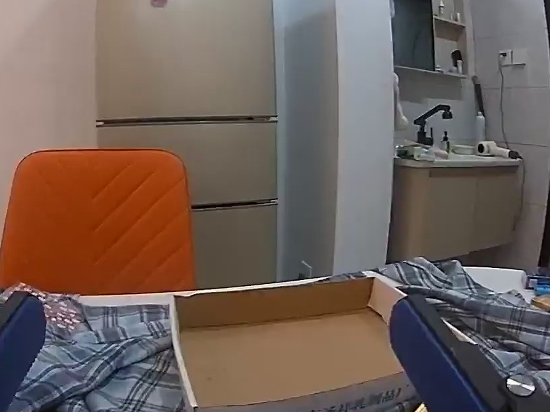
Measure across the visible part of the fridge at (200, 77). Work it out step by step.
Physical size ≈ 50.3 cm
Endpoints: (97, 79), (274, 77)
Size in the image = √((274 − 97)² + (79 − 77)²) = 177 px
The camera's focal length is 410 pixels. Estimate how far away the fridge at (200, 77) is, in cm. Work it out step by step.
Distance from the camera = focal length × physical size / size in the image = 410 × 50.3 / 177 = 116.5 cm
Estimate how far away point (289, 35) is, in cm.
163.0
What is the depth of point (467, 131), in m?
1.955
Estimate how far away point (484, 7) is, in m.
1.804
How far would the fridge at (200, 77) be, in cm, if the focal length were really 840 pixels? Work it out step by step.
Distance from the camera = focal length × physical size / size in the image = 840 × 50.3 / 177 = 238.7 cm
